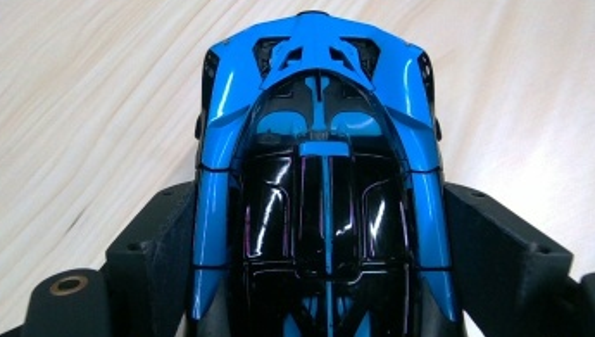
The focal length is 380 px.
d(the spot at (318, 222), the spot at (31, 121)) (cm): 17.7
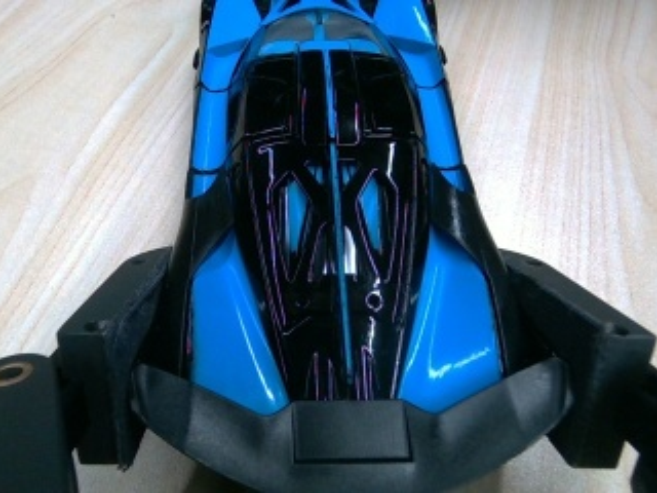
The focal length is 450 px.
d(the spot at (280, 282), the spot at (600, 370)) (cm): 4.7
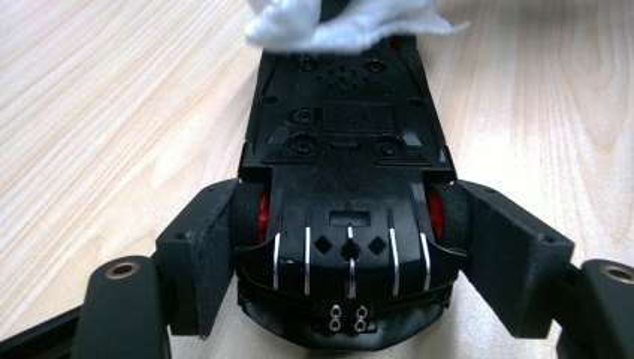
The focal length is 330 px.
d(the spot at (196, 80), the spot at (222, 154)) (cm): 6.0
